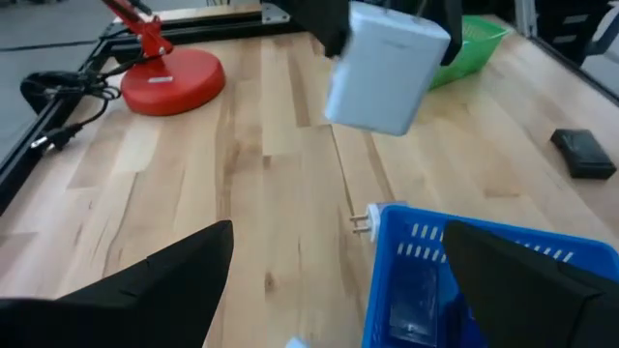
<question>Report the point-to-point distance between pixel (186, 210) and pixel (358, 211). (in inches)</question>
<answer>6.8</answer>
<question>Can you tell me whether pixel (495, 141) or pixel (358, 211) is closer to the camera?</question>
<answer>pixel (358, 211)</answer>
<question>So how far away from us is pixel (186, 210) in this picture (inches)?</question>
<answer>12.5</answer>
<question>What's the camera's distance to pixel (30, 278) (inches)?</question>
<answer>10.8</answer>
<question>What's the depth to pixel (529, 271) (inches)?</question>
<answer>2.8</answer>
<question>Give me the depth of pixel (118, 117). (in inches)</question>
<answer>16.9</answer>
